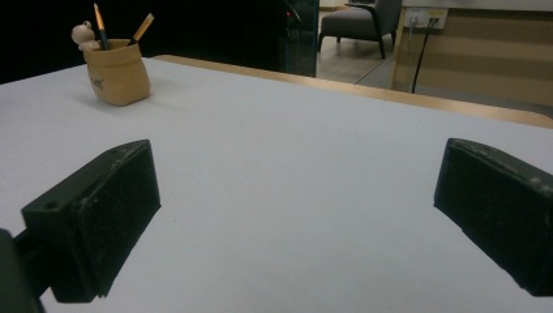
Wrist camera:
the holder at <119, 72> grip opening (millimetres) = 76
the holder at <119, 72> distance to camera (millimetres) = 380
